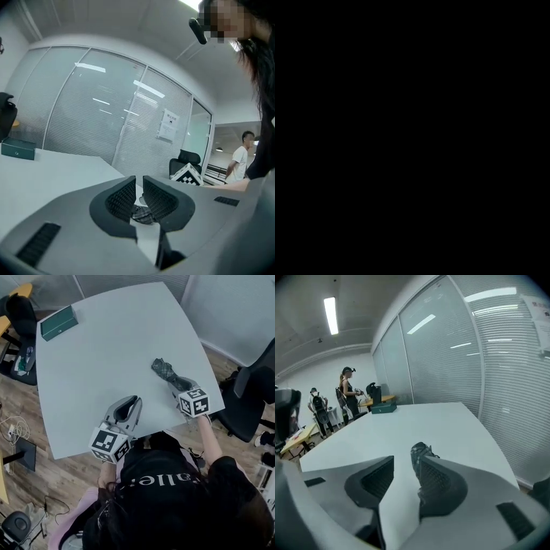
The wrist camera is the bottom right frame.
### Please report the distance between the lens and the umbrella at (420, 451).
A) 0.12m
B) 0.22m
B)

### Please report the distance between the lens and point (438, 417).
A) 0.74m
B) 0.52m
B)

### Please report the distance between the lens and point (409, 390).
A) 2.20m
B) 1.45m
B)

